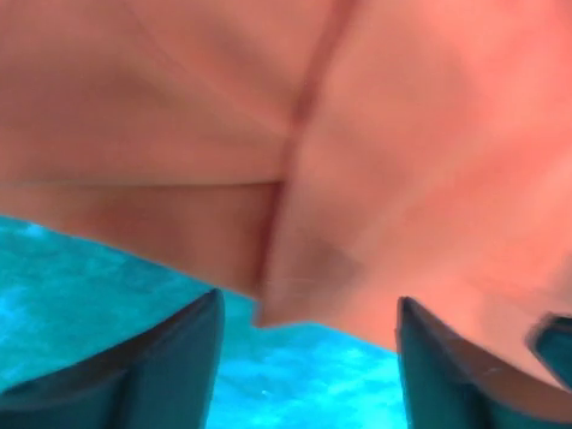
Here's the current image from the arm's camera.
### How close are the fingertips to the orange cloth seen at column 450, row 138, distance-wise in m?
roughly 0.09 m

